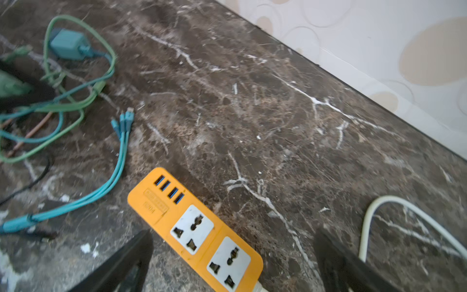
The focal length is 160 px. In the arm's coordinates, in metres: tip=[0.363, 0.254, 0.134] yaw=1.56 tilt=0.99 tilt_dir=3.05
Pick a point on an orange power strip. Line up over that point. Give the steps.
Orange power strip: at (226, 262)
Spot straight below the gripper: (220, 239)
Offset right in the image ≈ 0.006 m
Offset up in the image ≈ -0.018 m
Image right, in the arm's axes = (cos(yaw), sin(yaw)) = (cos(1.56), sin(1.56)) = (0.011, 1.000)
Image up, in the arm's axes = (-sin(yaw), cos(yaw)) = (-1.000, 0.011)
Move = offset right × image right + offset up × image up = 0.006 × (0.011, 1.000) + (-0.018) × (-1.000, 0.011) = (0.018, 0.006) m
New position = tip + move = (0.363, 0.254) + (0.018, 0.006) = (0.381, 0.260) m
Length of the move = √(0.018² + 0.006²) = 0.019 m
Lined up already (within 0.02 m)? 0.019 < 0.02, so yes
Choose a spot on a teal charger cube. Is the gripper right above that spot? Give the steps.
Teal charger cube: at (67, 41)
Spot straight below the gripper: (220, 239)
Offset right in the image ≈ -0.265 m
Offset up in the image ≈ 0.271 m
Image right, in the arm's axes = (cos(yaw), sin(yaw)) = (cos(1.56), sin(1.56)) = (0.011, 1.000)
Image up, in the arm's axes = (-sin(yaw), cos(yaw)) = (-1.000, 0.011)
Move = offset right × image right + offset up × image up = -0.265 × (0.011, 1.000) + 0.271 × (-1.000, 0.011) = (-0.274, -0.262) m
New position = tip + move = (0.363, 0.254) + (-0.274, -0.262) = (0.089, -0.008) m
Length of the move = √((-0.274)² + (-0.262)²) = 0.379 m
Lined up (within 0.02 m)? 0.379 ≥ 0.02, so no
